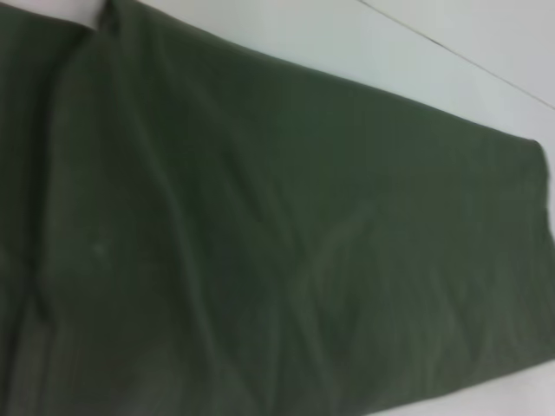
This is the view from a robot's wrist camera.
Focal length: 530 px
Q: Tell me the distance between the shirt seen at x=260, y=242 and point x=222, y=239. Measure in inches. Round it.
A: 1 inch.
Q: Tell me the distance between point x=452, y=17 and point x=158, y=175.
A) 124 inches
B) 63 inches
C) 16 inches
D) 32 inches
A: C) 16 inches
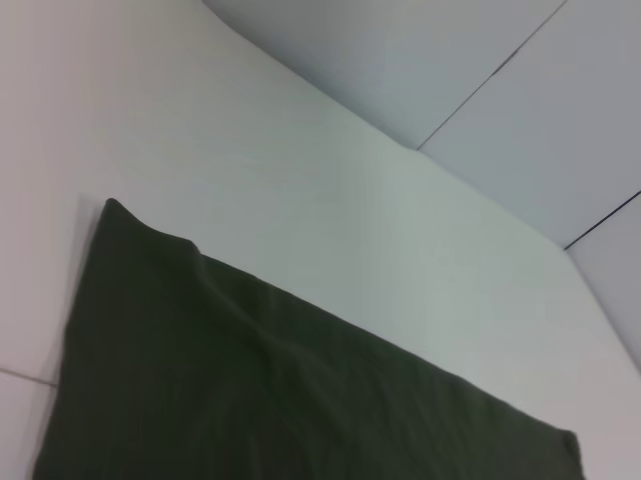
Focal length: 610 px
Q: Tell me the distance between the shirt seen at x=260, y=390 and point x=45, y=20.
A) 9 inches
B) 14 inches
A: B) 14 inches
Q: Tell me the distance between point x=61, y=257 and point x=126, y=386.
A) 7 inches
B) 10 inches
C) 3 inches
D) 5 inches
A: C) 3 inches
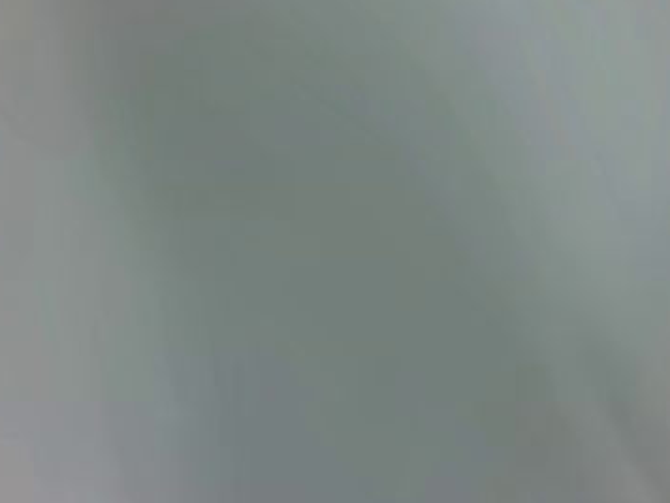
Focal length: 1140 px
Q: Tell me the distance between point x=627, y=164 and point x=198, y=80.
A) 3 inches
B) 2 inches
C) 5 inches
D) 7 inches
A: C) 5 inches
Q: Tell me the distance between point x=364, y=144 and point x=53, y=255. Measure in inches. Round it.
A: 3 inches.
